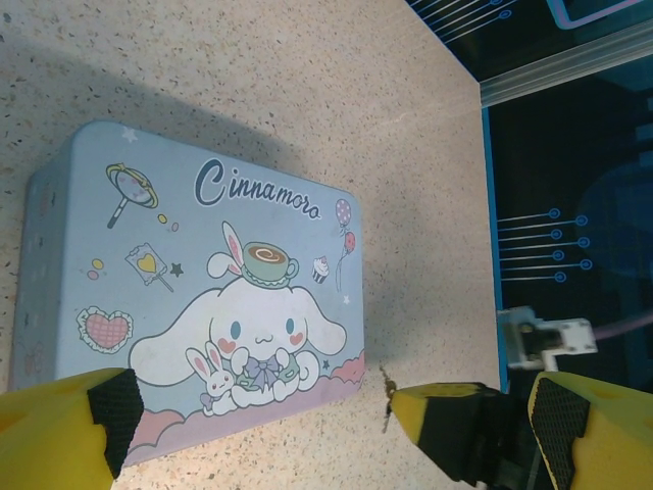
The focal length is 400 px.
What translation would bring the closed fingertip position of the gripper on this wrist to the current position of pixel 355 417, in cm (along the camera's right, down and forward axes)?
(2.5, 12.2, 26.6)

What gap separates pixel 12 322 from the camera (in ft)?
0.595

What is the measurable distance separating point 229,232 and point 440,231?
40.2 cm

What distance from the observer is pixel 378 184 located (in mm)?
430

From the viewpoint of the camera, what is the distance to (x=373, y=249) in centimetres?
41.1

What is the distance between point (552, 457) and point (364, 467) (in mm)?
318

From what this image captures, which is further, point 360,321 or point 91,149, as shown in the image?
point 360,321

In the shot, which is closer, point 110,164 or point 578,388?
point 578,388

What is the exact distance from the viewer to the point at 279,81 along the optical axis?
331mm

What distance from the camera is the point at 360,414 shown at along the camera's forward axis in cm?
36.6

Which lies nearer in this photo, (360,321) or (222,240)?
(222,240)

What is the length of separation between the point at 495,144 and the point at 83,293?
785 millimetres

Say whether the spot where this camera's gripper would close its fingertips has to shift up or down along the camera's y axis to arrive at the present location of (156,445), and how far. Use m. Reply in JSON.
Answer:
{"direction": "down", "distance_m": 0.043}

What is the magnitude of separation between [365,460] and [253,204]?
28.3 centimetres

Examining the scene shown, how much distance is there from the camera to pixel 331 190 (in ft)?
0.808

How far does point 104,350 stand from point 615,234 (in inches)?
28.68

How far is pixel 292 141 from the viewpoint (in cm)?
33.6

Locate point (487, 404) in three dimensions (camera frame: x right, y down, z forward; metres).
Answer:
(0.108, 0.108, 0.266)

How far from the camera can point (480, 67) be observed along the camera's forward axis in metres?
0.723

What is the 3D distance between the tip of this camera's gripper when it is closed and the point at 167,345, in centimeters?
9.2

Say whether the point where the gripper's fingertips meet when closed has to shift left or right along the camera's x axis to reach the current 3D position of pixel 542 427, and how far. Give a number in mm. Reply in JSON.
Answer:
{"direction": "right", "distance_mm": 47}

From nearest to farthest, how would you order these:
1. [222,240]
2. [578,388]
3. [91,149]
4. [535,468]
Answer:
[578,388], [91,149], [222,240], [535,468]

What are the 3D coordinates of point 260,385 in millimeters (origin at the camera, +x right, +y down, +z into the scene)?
(-32, 68, 192)

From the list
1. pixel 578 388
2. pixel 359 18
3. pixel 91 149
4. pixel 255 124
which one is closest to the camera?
pixel 578 388

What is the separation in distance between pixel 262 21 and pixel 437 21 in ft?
1.293

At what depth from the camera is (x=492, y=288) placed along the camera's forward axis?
0.667 metres

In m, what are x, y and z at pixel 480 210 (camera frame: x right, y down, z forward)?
(0.256, -0.056, 0.661)
